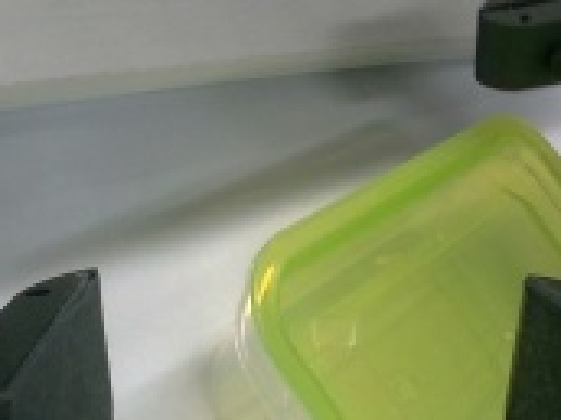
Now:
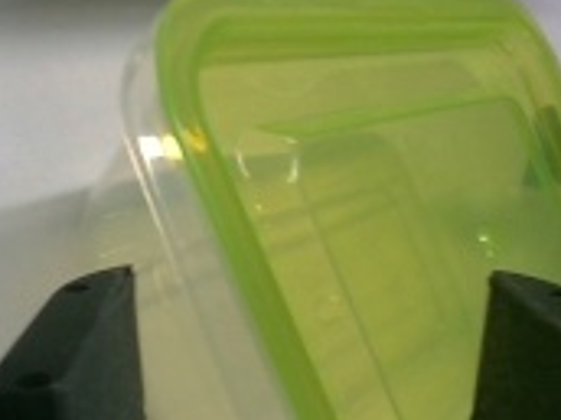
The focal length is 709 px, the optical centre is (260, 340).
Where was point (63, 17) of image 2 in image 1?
[194, 224]
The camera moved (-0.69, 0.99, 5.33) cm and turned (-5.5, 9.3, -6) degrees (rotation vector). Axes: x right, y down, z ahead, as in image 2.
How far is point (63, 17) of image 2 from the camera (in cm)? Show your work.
Match in image 1: (194, 224)
Lens distortion: small
Without the rotation = (194, 224) rotated by (5.5, -9.3, 6) degrees = (89, 136)
Shift in y = 136 - 17 = 119 px
Pixels from centre = 136 - 340 = -204 px
Depth = (focal length * move down - pixels from centre * move ahead) / shift = (709 * 0.99 - (-204) * 5.33) / 119 = (701.91 - (-1087.32)) / 119 = 1789.23 / 119 = 15.0 cm
